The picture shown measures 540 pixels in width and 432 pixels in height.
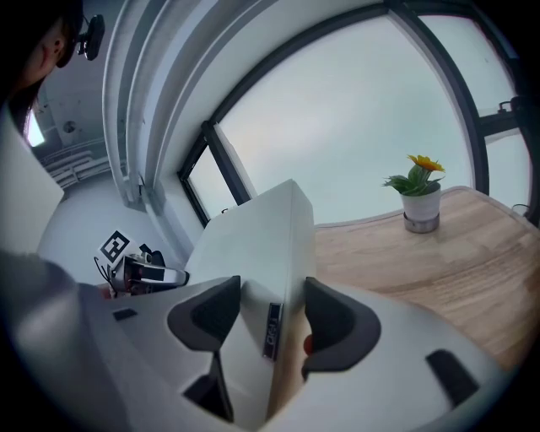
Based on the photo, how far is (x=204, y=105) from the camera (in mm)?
715

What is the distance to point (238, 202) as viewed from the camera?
109.7 cm

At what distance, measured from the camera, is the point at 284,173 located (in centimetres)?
88.0

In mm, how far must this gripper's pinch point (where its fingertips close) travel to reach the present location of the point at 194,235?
1747

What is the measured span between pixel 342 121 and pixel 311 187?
444 millimetres

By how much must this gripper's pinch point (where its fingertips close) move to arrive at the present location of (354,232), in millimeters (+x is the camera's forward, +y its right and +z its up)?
(265, 276, -4)

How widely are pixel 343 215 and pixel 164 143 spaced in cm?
171.8

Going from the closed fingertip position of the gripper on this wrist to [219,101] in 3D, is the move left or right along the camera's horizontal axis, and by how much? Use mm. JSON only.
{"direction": "left", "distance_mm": 407}

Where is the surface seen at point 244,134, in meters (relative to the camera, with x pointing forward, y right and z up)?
(0.895, -0.221, 0.635)

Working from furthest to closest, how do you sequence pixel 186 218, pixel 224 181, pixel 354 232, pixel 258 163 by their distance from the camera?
pixel 186 218 → pixel 224 181 → pixel 258 163 → pixel 354 232

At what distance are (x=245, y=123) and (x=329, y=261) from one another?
1052mm

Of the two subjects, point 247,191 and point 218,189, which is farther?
point 218,189

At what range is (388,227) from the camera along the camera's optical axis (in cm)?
29.6

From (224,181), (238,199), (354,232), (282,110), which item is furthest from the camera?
(224,181)

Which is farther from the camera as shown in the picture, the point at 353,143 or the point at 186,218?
the point at 186,218

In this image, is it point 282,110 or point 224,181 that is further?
point 224,181

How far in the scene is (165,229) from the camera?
67.80 inches

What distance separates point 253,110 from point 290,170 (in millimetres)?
526

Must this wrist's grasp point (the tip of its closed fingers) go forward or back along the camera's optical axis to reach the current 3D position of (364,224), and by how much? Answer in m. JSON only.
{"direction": "forward", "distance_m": 0.276}

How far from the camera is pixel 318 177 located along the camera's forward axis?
2.539ft

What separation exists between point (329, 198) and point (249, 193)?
66.6 cm

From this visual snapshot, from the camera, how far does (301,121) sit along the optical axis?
67.1cm

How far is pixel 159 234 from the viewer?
164.6 centimetres

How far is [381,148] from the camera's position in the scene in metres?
0.518

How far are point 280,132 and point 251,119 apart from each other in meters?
0.265

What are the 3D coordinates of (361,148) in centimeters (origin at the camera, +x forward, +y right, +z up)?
(57.6, 49.6, 37.3)

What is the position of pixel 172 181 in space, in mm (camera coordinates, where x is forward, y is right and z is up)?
(1422, -1332, 445)
